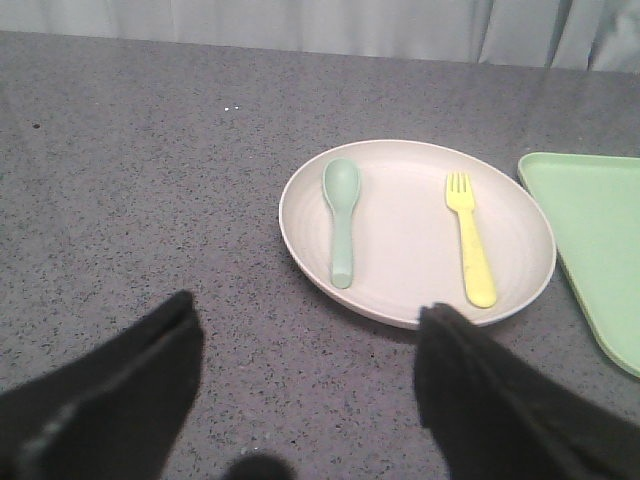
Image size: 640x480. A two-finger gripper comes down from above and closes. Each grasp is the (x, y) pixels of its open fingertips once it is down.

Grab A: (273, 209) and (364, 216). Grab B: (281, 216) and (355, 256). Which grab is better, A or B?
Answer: A

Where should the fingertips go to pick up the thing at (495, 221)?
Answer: [[446, 243], [495, 255]]

